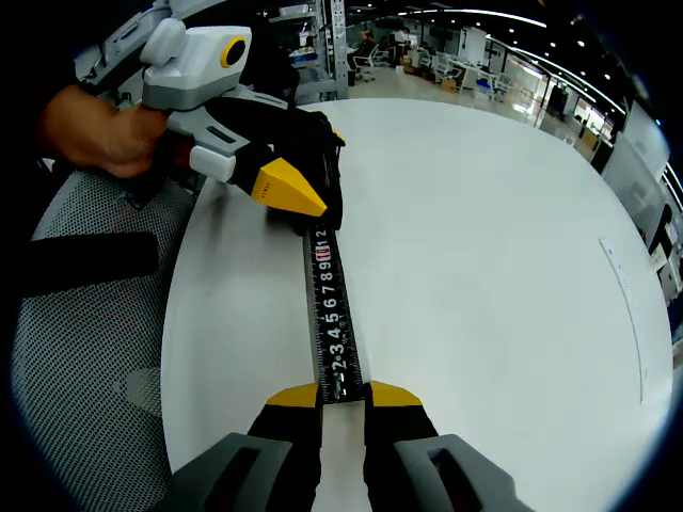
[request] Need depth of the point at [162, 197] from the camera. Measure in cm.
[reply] About 19.8 cm
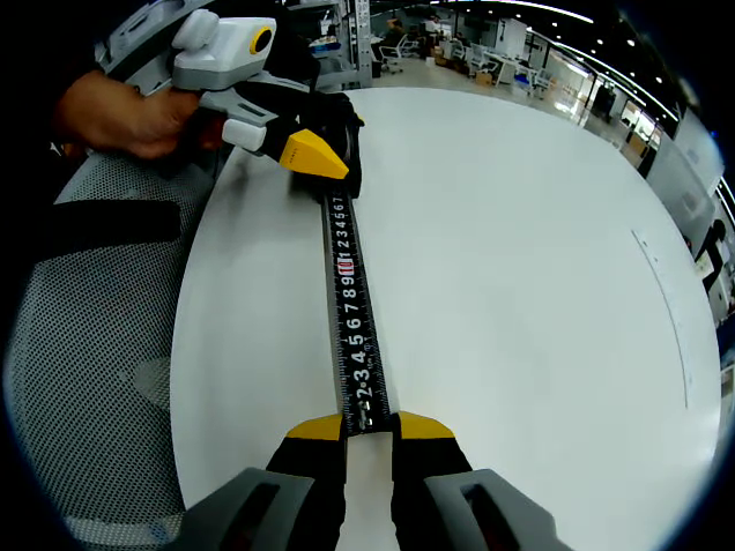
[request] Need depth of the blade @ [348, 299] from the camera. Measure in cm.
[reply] About 13.8 cm
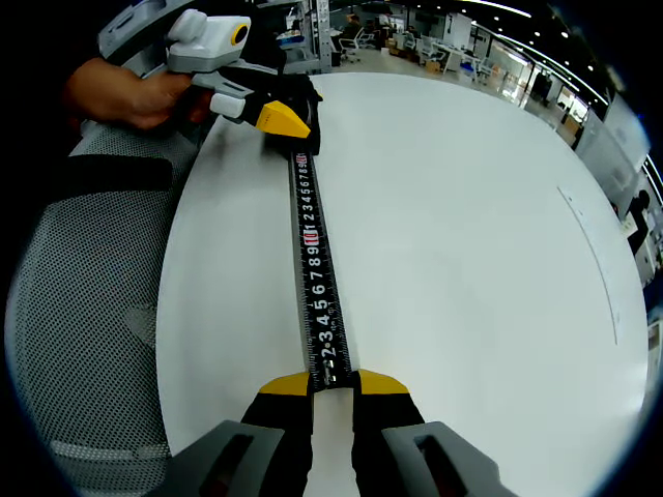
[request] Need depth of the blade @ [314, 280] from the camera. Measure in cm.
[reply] About 13.3 cm
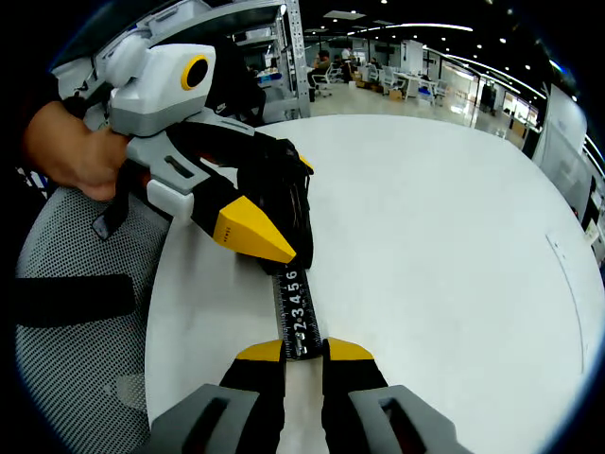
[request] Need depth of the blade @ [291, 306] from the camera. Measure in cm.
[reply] About 11.9 cm
